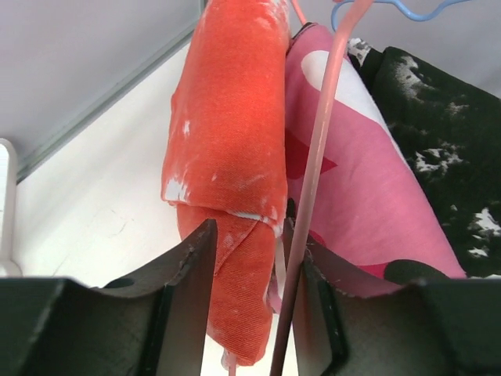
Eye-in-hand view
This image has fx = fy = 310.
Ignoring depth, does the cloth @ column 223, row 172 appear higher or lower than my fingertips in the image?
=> higher
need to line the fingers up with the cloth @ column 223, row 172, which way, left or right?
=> left
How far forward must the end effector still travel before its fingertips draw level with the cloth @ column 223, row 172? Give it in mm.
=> 27
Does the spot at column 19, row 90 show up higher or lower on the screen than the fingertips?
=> higher
